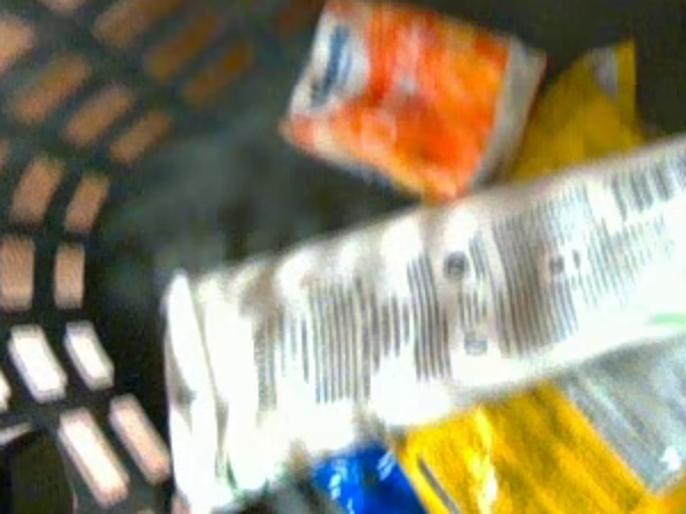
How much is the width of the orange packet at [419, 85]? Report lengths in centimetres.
5.2
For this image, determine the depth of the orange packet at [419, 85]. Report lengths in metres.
0.225
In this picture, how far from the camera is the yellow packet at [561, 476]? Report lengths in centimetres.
20.7
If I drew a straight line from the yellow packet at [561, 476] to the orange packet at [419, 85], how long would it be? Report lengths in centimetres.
12.0
